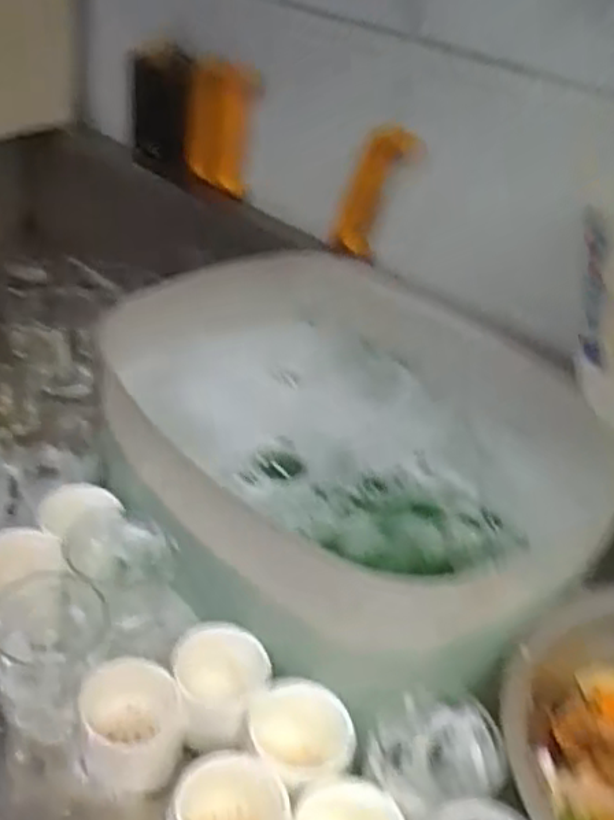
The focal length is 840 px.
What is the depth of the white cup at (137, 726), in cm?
55.9
